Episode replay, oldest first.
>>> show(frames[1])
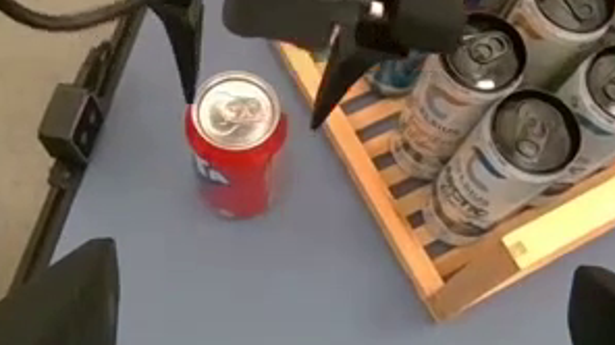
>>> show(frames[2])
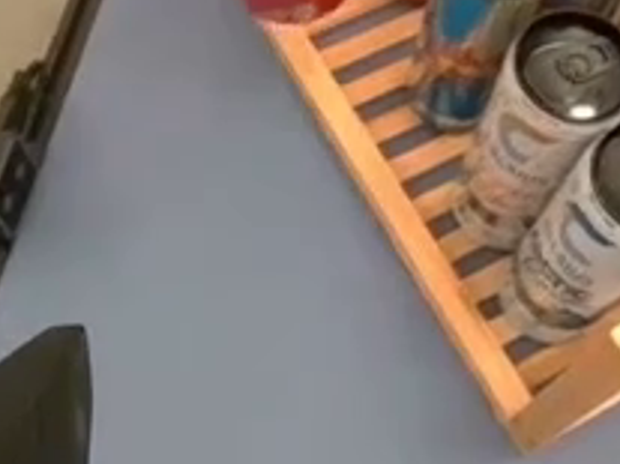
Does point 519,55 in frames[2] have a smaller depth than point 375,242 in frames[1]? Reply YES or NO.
YES
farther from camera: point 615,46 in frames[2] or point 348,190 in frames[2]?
point 348,190 in frames[2]
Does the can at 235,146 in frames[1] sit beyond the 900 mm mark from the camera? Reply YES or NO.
NO
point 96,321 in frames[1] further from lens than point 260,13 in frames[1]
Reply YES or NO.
NO
